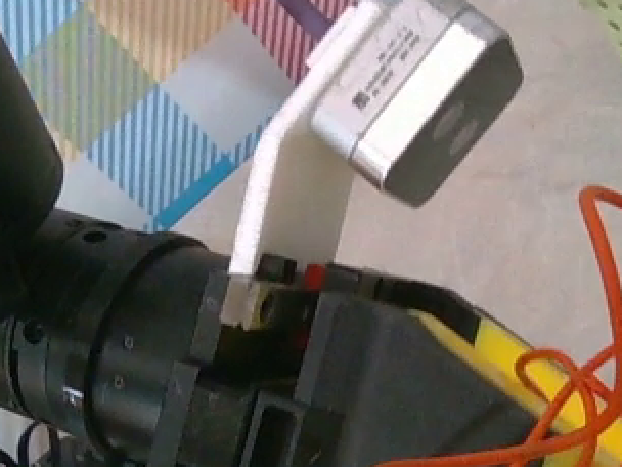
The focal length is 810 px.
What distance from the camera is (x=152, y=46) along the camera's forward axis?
2.181 feet

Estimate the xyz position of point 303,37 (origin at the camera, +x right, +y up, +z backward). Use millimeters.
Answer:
(-5, 167, -699)

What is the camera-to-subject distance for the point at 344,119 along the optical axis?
0.171 m

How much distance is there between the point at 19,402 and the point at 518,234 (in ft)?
0.944

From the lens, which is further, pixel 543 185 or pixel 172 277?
pixel 543 185

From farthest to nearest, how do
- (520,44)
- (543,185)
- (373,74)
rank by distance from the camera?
(520,44)
(543,185)
(373,74)

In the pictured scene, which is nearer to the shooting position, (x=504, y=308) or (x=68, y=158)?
(x=504, y=308)

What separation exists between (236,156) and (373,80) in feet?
1.861

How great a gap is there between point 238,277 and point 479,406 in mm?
55

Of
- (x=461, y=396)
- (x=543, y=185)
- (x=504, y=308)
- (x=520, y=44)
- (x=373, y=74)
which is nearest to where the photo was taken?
(x=461, y=396)

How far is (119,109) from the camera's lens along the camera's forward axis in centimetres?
68.0

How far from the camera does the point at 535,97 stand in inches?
19.12

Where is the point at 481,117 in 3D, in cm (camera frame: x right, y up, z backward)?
(3.9, 2.6, -18.3)

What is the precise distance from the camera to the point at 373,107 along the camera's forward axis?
0.557 ft

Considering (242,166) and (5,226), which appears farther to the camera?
(242,166)

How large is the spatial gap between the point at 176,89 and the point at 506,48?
54.4 centimetres

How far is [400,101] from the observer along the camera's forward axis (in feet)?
0.553

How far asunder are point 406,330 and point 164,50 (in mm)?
578

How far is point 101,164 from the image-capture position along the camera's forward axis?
69.5 centimetres

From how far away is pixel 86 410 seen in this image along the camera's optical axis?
0.609 ft

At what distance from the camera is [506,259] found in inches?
16.28

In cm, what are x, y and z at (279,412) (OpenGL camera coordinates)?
(-0.6, -3.2, -14.2)

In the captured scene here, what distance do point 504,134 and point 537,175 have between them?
0.162 ft
